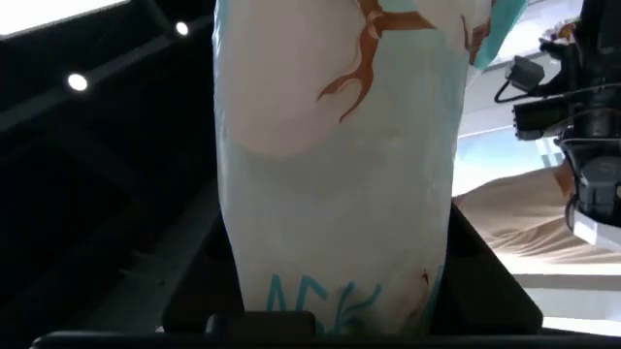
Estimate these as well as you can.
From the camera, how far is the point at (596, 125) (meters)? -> Depth: 0.451 m.
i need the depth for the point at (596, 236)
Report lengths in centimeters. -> The camera is 53.7 cm from the point at (596, 236).
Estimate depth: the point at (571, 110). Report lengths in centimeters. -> Around 46.2 cm.
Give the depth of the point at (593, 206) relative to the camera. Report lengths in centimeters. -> Depth: 53.1 cm.
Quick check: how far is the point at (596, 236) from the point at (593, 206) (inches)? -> Just about 2.1 in.
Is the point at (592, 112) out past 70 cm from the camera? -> No
